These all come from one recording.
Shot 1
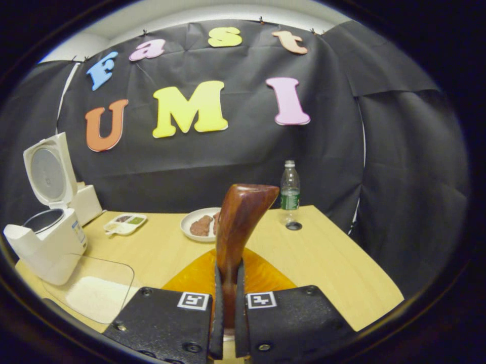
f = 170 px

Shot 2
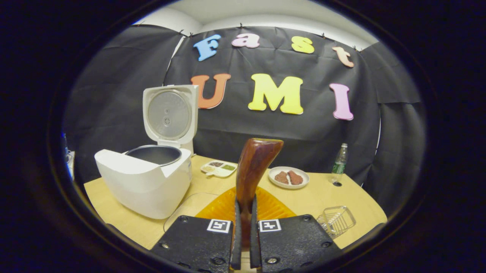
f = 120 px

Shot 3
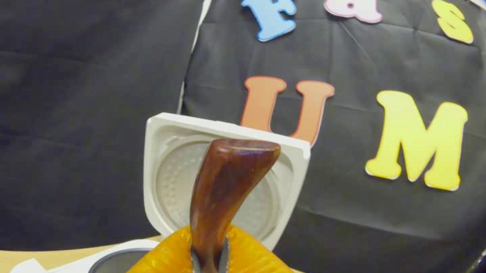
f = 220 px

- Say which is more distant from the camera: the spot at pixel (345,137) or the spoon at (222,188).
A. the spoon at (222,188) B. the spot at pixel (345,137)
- B
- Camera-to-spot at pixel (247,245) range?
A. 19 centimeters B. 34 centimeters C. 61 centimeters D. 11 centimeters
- D
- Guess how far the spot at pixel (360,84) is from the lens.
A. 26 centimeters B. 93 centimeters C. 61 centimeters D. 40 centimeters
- C
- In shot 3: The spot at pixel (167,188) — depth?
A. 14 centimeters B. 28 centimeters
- B
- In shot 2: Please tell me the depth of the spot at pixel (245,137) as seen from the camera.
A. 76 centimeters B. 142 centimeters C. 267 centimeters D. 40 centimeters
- A
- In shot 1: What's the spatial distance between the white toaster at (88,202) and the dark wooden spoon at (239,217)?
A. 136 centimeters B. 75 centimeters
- B
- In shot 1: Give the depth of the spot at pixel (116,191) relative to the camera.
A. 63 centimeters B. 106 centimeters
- A
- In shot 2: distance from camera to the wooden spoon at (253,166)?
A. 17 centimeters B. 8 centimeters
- B
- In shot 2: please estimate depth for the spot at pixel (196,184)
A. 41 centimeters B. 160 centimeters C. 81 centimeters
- A
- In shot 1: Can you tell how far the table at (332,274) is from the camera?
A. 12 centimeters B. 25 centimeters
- B
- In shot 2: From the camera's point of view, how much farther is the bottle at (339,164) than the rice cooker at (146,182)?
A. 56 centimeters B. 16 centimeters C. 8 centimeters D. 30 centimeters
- D
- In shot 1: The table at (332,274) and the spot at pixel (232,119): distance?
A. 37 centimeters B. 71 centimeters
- B
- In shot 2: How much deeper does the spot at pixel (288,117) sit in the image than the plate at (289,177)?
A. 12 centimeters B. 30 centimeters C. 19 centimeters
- C
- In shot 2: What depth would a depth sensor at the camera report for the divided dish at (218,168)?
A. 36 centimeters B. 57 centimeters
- B
